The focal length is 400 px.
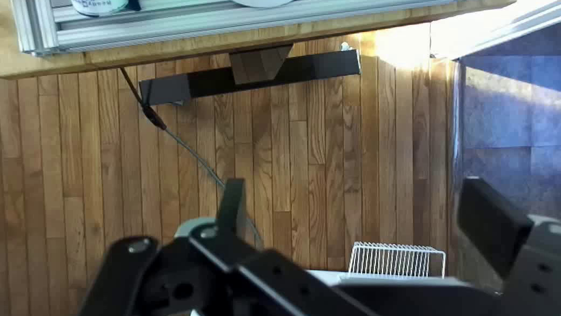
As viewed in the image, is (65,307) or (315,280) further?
(65,307)

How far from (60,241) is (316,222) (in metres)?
0.850

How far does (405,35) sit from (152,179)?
0.945 meters

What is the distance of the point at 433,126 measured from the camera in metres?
1.287

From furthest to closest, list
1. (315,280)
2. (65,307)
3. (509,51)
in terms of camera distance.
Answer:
(65,307) > (509,51) > (315,280)

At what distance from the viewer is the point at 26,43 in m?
0.355

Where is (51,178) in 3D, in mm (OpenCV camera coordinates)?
(-752, 68, 1301)

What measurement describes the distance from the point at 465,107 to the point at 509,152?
19.2cm

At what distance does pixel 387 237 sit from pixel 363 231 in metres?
0.084

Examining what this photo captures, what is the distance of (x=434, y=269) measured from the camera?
1330mm

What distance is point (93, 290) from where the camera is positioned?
0.094 metres

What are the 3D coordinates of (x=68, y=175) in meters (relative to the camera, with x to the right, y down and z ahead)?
(-0.695, 0.057, 1.301)

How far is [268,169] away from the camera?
1272 millimetres

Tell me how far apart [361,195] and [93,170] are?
88.2 cm

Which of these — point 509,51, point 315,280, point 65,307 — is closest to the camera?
point 315,280

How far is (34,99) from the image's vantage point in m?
1.277

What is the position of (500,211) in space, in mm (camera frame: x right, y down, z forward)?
(72, 18, 131)

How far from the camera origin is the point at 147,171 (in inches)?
51.03

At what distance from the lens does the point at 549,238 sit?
11.4 centimetres

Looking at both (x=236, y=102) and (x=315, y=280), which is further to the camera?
(x=236, y=102)

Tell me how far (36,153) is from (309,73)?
0.936 m

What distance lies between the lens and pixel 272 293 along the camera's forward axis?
8.5 cm

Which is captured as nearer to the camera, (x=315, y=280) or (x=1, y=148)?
(x=315, y=280)
